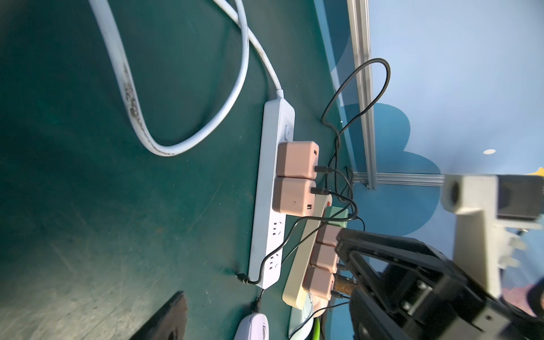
Does the white power strip lie left or right of the jaws?
Right
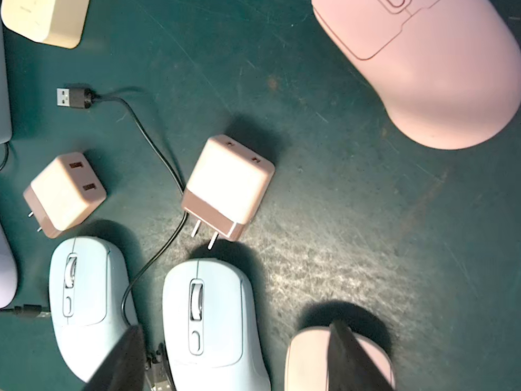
Does the pink wireless mouse at column 307, row 387 lie left or right of the jaws?
Right
